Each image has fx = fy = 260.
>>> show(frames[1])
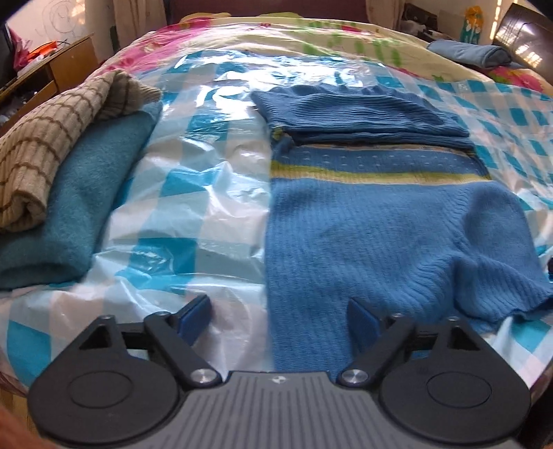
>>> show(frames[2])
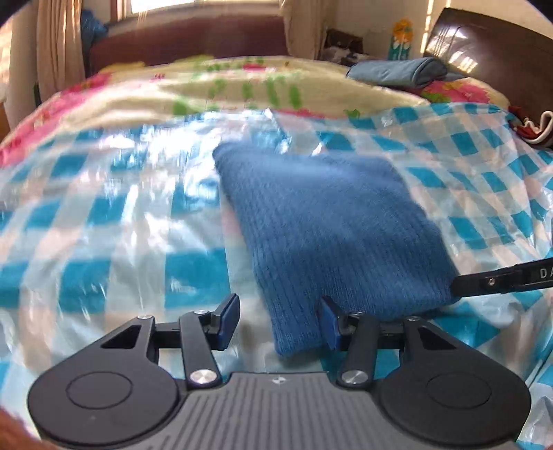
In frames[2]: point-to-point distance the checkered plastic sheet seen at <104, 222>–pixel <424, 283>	32.2 cm
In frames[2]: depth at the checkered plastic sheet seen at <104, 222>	24.1 cm
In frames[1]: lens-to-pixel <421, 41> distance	83.6 cm
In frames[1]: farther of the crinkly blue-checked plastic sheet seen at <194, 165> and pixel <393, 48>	pixel <393, 48>
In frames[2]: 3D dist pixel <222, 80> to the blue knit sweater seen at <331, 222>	53.4 cm
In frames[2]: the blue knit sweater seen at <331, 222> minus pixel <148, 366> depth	13.7 cm
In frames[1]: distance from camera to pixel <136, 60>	62.3 cm
